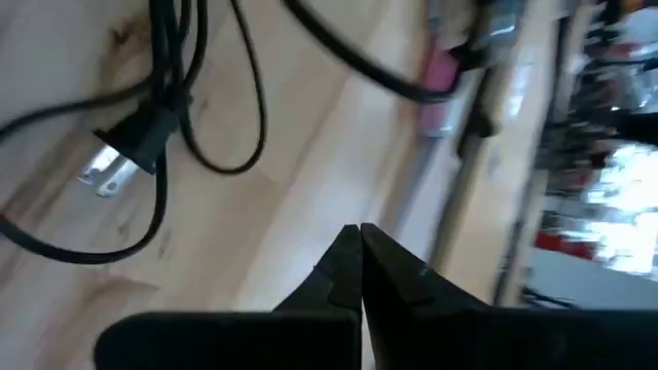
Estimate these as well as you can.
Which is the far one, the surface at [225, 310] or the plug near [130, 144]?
surface at [225, 310]
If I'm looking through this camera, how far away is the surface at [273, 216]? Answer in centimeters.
22.5
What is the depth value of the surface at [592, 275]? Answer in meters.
3.064
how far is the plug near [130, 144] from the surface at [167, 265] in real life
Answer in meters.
0.064
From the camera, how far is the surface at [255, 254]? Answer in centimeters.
21.8
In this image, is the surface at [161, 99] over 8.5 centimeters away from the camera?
yes
